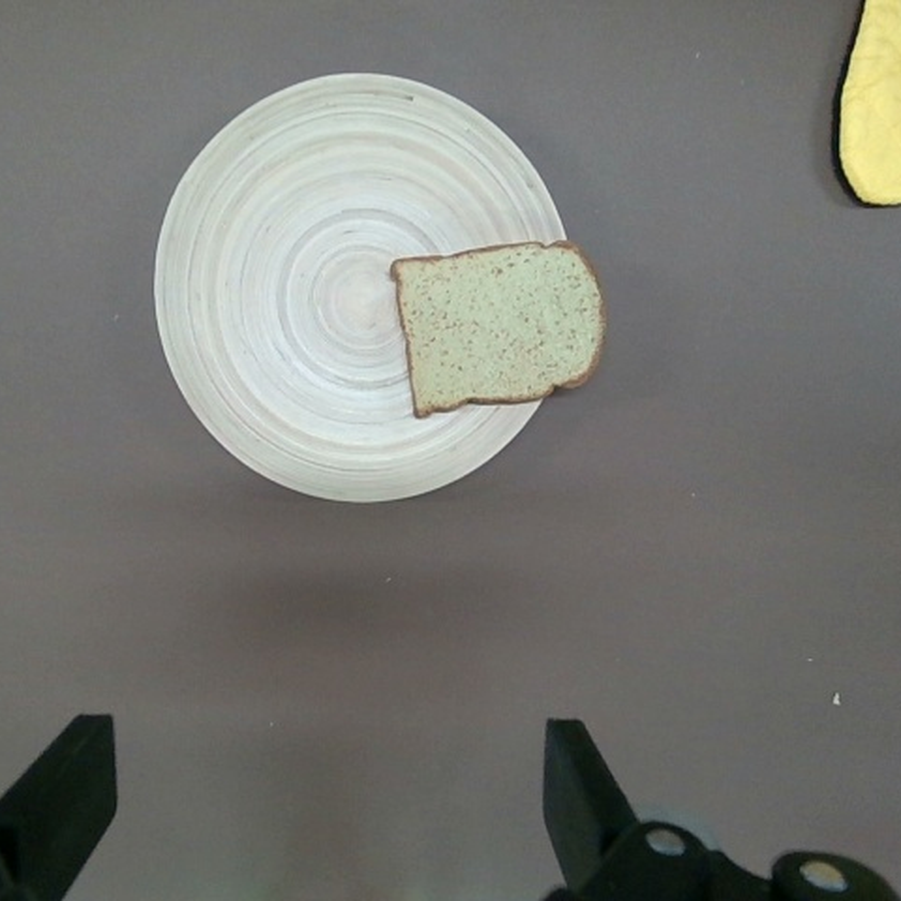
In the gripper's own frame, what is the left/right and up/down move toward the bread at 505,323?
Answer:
right: 98 millimetres, up: 126 millimetres
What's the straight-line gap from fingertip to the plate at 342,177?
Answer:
about 442 millimetres
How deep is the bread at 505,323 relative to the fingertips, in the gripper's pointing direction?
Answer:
about 358 millimetres
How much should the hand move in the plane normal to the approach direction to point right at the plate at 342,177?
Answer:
left: 17 millimetres, up: 231 millimetres
